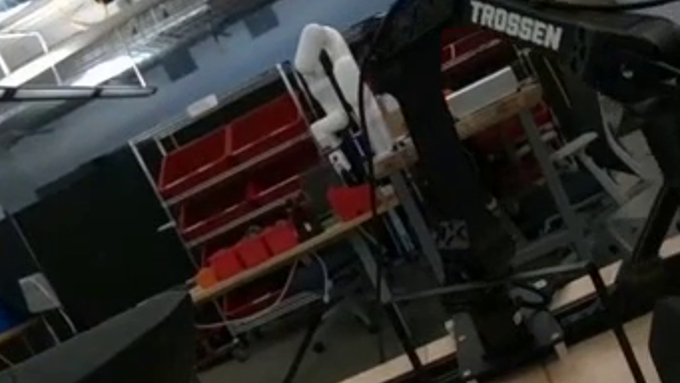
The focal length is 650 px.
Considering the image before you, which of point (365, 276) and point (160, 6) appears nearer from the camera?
point (365, 276)

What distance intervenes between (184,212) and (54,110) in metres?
1.61

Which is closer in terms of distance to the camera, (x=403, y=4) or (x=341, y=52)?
(x=403, y=4)

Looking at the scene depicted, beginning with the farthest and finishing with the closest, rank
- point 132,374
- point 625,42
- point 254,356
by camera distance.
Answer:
point 254,356 > point 625,42 > point 132,374

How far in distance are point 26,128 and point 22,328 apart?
1.99 meters

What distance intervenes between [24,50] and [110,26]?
2.251ft

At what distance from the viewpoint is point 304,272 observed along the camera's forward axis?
379.1cm

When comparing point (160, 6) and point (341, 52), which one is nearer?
point (341, 52)

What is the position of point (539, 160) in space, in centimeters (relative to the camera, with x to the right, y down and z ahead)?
(92.4, -14.2, 294.2)

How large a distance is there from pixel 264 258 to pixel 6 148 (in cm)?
296.7

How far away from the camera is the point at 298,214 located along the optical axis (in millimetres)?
3444

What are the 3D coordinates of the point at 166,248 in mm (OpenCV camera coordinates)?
(-1205, 401, 4587)

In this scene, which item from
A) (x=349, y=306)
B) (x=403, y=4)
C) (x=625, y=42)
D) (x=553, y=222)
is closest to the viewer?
(x=625, y=42)

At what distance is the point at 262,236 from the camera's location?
133.24 inches

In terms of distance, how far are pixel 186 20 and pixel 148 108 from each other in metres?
0.76

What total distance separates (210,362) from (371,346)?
1508 millimetres

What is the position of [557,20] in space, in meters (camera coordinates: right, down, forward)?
(0.183, -0.143, 0.537)

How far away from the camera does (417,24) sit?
0.63m

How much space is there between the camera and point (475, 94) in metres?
2.91

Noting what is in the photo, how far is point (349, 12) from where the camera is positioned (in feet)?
17.07

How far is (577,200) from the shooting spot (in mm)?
3300

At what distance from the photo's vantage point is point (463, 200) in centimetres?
69.4

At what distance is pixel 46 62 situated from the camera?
16.819ft
